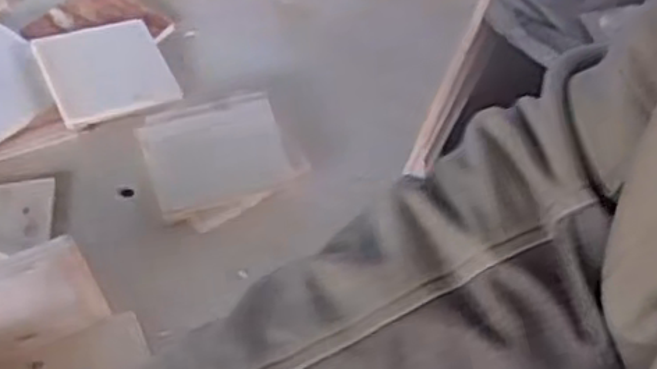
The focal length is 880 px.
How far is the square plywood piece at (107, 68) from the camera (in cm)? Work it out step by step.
Edges: (46, 87), (162, 56)
True size: about 9.7 cm
Size in pixels = sqrt((162 - 46)^2 + (87 - 56)^2) = 120 px
Depth = focal length * true size / size in pixels = 880 * 9.7 / 120 = 71.1 cm
